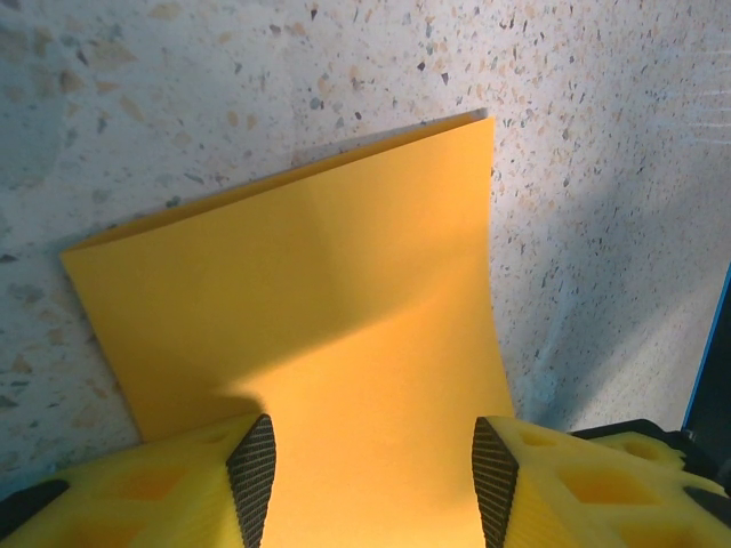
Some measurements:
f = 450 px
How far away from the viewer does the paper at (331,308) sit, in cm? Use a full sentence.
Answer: In camera coordinates, the paper at (331,308) has a depth of 9.7 cm.
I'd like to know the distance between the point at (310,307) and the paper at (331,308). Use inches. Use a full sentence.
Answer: Measured point to point, the point at (310,307) and the paper at (331,308) are 0.2 in apart.
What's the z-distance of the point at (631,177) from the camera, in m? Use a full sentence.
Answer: Along the camera's viewing axis, the point at (631,177) is 0.199 m out.
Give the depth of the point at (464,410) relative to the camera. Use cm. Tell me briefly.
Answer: The point at (464,410) sits 14.8 cm from the camera.
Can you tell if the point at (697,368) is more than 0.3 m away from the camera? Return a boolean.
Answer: True
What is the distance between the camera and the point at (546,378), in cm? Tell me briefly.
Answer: The point at (546,378) is at a depth of 19.2 cm.
